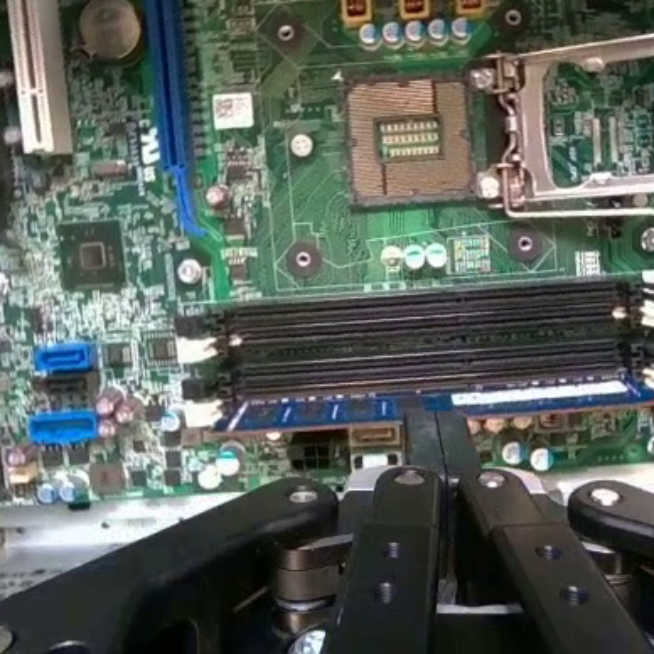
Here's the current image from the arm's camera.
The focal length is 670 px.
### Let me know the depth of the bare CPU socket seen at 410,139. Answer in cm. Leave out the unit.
22.0

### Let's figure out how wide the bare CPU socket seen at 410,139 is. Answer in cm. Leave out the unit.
3.9

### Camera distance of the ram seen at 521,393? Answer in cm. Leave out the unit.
20.6

